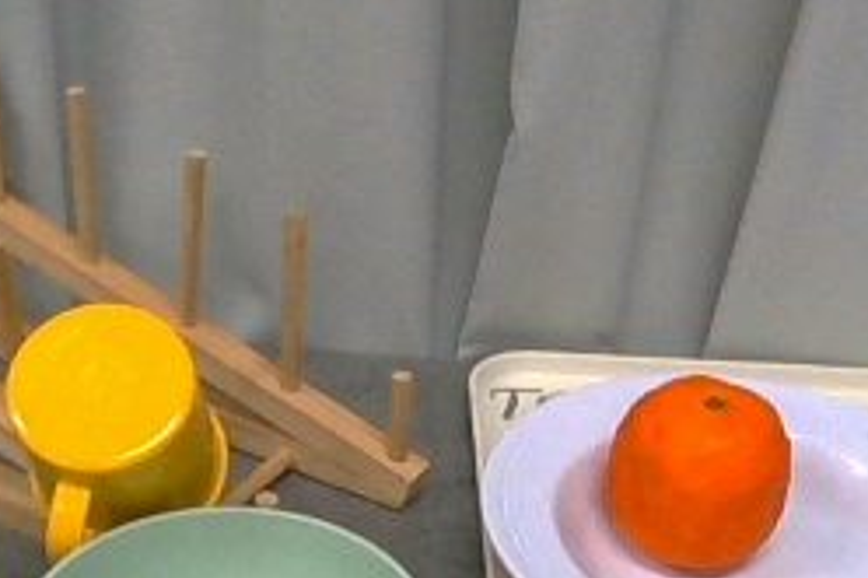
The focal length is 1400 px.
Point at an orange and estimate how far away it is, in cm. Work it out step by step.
Location: (698, 453)
Edge pixels: (675, 568), (723, 378)
Size in pixels = sqrt((723 - 675)**2 + (568 - 378)**2) = 196 px
Physical size ~ 8.0 cm
Depth = focal length * physical size / size in pixels = 1400 * 8.0 / 196 = 57.1 cm
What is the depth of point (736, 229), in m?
0.708
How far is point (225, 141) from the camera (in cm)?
69.3
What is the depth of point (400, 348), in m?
0.750
